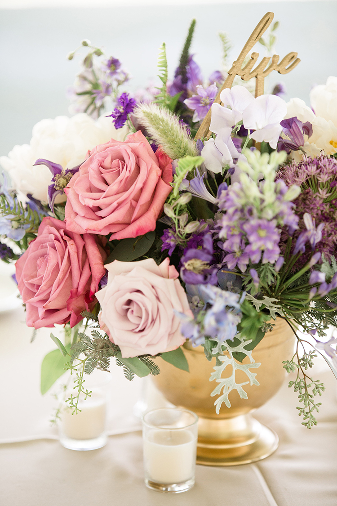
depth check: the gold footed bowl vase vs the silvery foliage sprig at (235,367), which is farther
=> The gold footed bowl vase is further away.
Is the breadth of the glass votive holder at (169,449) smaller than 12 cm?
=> Yep.
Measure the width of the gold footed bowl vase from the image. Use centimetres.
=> 14.3 cm
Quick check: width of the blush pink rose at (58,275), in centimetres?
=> Best guess: 9.0 cm.
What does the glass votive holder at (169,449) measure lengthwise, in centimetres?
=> Approximately 7.9 cm.
